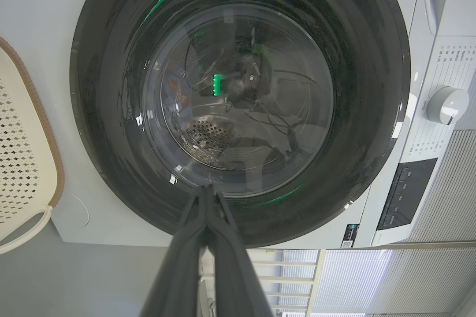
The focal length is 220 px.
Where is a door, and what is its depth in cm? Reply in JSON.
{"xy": [107, 132], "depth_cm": 33.7}
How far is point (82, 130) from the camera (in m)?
0.338
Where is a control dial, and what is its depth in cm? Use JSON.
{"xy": [446, 105], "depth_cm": 28.5}
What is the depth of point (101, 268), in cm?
71.2
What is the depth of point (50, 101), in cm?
36.2
